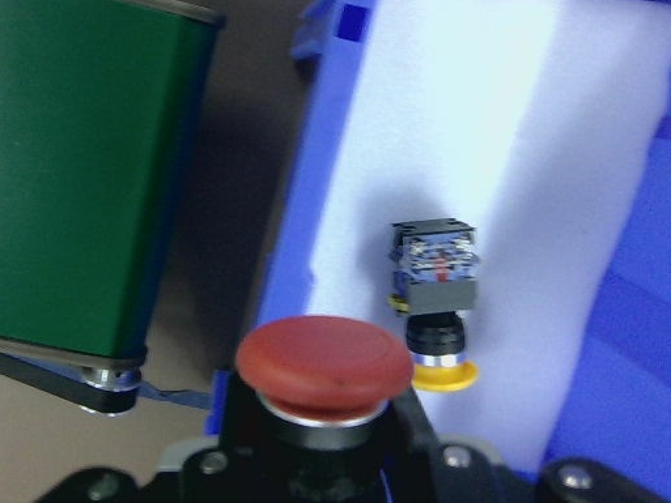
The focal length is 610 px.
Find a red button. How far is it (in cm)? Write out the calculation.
Location: (319, 366)
Edges: (237, 368), (411, 368)
Size in pixels = 411 − 237 = 174 px
Physical size ≈ 4.1 cm
Distance = focal length × physical size / size in pixels = 610 × 4.1 / 174 = 14.4 cm
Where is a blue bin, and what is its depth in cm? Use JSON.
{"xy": [623, 418], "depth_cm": 29.1}
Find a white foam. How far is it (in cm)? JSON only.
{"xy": [512, 94], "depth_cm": 30.0}
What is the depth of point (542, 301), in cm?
32.2
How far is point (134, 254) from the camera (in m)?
0.257
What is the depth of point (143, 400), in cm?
34.7
